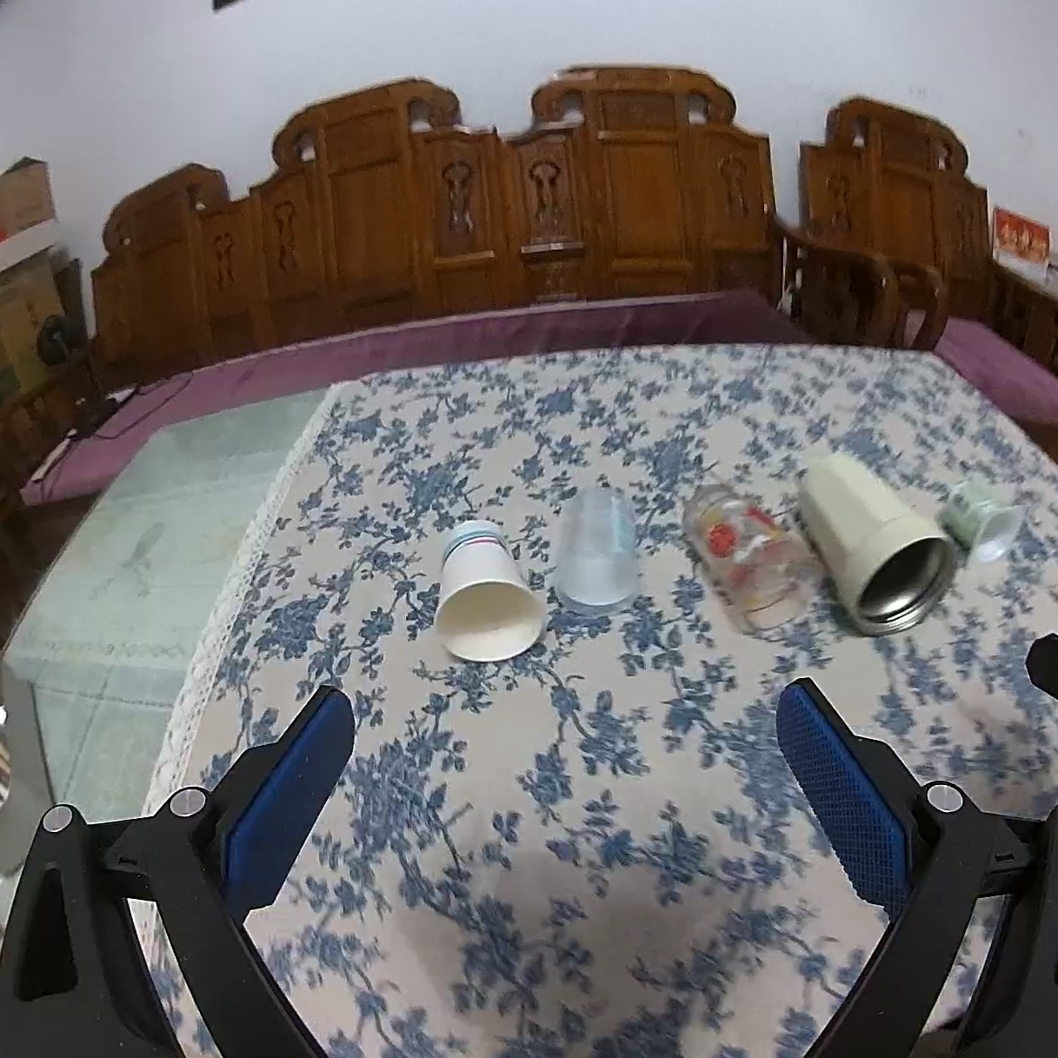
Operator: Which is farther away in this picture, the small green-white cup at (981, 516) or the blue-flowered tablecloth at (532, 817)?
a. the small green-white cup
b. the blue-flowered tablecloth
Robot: a.
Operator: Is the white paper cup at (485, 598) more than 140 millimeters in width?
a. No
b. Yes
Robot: a.
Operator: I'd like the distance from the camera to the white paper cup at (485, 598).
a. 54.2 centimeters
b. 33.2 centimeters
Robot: b.
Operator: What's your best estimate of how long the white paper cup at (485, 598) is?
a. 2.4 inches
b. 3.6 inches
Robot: b.
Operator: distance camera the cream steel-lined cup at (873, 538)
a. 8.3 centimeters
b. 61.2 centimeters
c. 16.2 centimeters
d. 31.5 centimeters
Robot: d.
